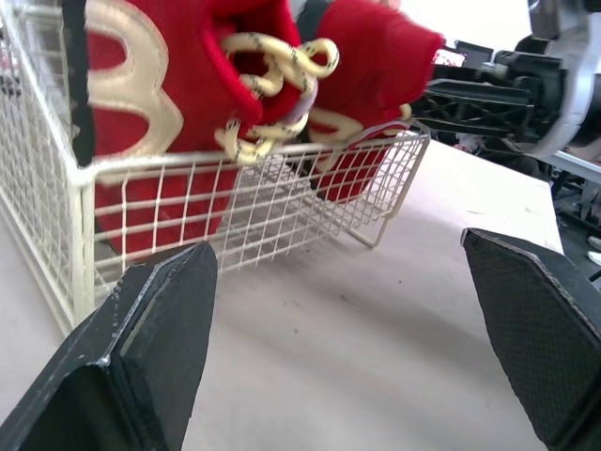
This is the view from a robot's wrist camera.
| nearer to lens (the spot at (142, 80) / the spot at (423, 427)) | spot at (142, 80) |
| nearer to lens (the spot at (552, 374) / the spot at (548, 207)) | spot at (552, 374) |
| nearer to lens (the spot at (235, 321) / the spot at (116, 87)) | spot at (116, 87) |
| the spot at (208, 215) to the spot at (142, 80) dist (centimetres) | 7.3 |
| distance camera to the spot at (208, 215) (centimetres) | 18.7 |
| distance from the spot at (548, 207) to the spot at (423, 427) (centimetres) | 49.5 |
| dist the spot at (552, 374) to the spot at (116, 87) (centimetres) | 15.2 |
